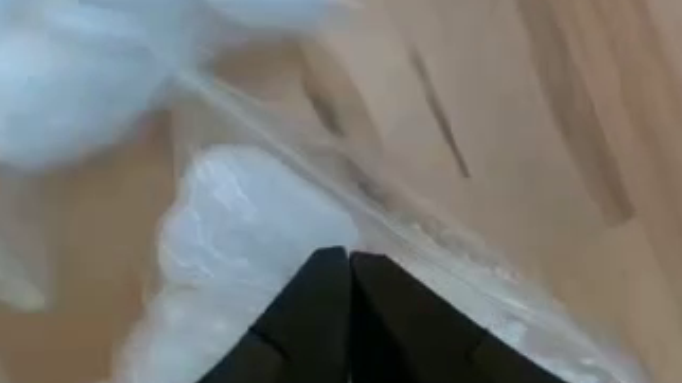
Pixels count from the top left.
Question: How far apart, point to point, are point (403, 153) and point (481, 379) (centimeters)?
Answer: It comes to 8.2 cm.

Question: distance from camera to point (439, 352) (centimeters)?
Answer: Approximately 7.3 cm.

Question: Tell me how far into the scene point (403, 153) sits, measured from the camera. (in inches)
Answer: About 5.7 in.

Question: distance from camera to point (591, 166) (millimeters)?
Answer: Point (591, 166) sits about 149 mm away.

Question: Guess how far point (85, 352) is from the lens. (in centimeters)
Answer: Its depth is about 13.7 cm.

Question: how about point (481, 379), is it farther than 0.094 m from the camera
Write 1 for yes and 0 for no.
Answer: 0

